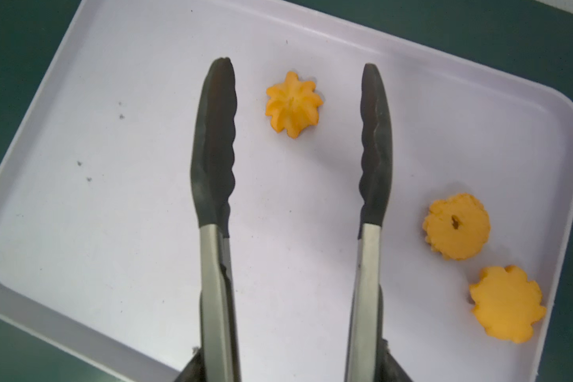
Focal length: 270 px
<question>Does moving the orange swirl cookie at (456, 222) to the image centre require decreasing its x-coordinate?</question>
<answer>yes</answer>
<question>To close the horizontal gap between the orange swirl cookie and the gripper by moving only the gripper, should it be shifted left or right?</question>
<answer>right</answer>
